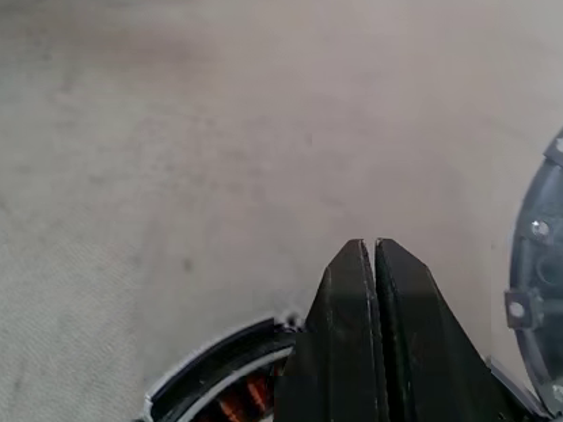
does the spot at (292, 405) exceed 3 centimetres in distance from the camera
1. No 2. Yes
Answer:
2
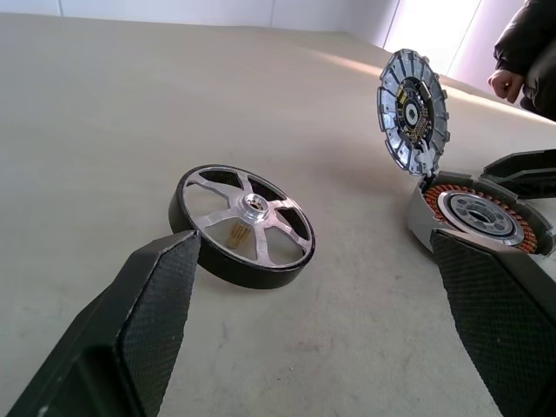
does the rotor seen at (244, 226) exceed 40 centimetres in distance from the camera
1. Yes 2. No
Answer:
2
